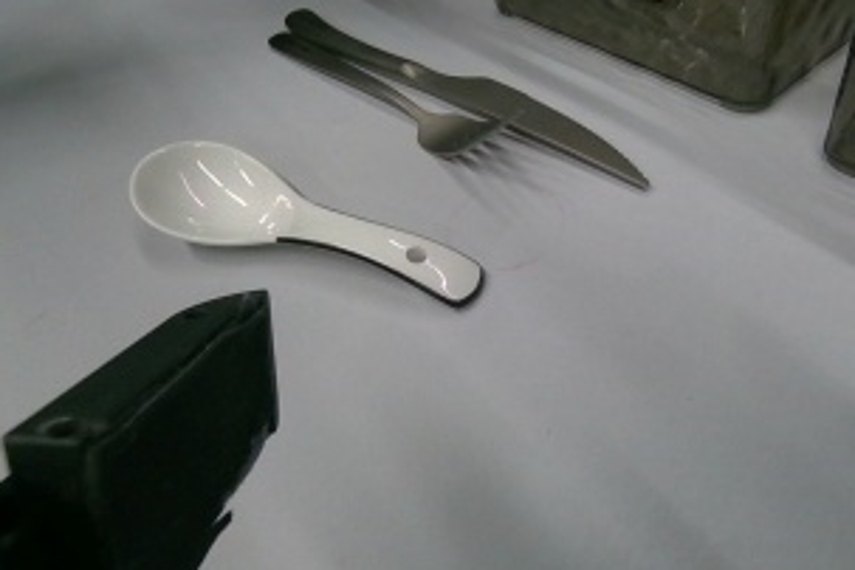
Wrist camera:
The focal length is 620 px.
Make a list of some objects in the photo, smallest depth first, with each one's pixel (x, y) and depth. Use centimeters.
- white spoon: [198, 193], 22.2 cm
- silver fork: [447, 136], 23.6 cm
- silver knife: [523, 114], 23.7 cm

